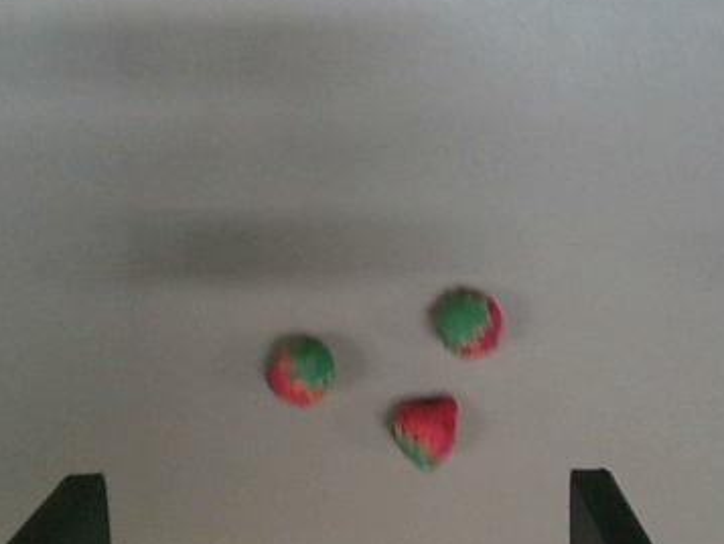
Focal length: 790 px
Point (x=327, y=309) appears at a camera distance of 0.399 metres.
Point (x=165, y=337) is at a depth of 0.409 metres.
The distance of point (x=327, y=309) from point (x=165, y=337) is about 0.085 metres.
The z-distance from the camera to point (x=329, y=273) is 0.392 metres.
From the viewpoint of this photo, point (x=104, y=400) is 0.424 metres away.
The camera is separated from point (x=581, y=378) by 0.405 metres.
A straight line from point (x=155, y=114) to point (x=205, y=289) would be 0.090 metres long.
